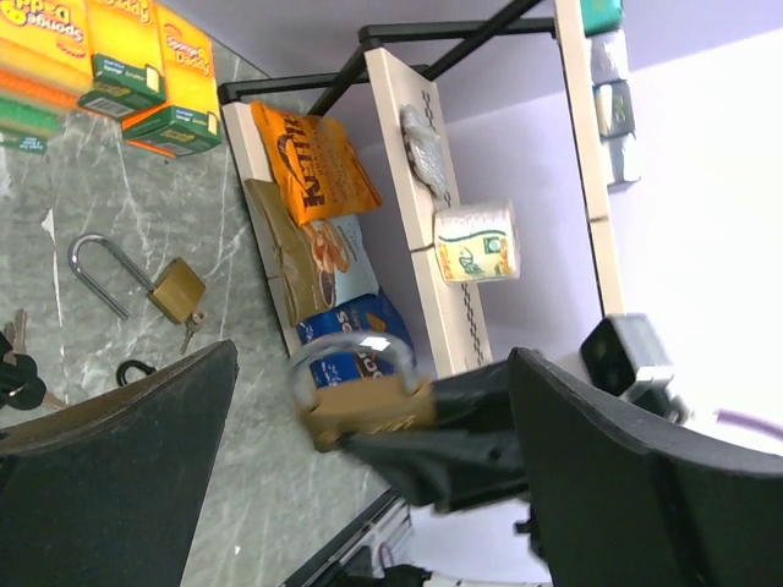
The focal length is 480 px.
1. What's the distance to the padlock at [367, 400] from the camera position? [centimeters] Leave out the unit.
23.4
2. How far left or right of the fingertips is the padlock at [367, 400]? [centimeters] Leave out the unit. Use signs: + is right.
-0.5
